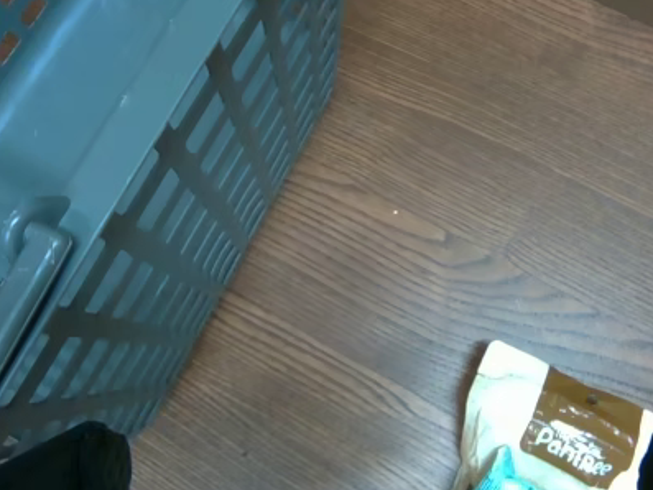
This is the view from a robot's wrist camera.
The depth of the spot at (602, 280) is 39.7 centimetres.
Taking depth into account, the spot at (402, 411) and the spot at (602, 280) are 18.7 centimetres apart.
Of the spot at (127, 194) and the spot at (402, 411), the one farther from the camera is the spot at (402, 411).
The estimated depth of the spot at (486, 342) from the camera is 39.4 centimetres.
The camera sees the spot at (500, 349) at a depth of 36.6 centimetres.
